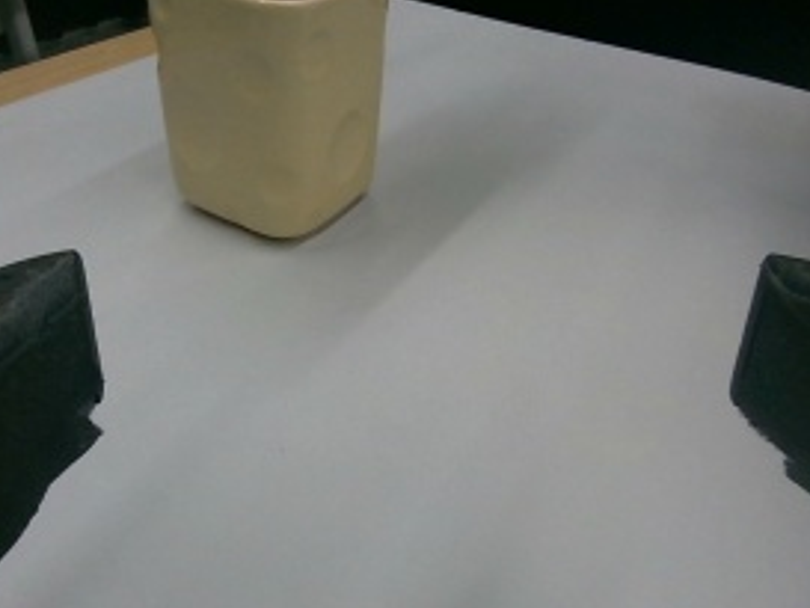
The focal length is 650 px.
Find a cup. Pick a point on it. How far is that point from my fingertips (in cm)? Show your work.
Where the fingertips would meet: pixel (428, 311), depth ≈ 11.2 cm
Cup: pixel (271, 96), depth ≈ 25.5 cm
Forward = object depth − fingertip depth = 25.5 − 11.2 = 14.3 cm
Right of the fingertips ≈ -4.9 cm
Down from the fingertips ≈ -8.3 cm
Total distance = √(forward² + right² + down²) = √(14.3² + (-4.9)² + (-8.3)²) = 17.2 cm
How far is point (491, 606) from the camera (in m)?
0.180
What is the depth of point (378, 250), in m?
0.307
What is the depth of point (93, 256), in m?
0.290
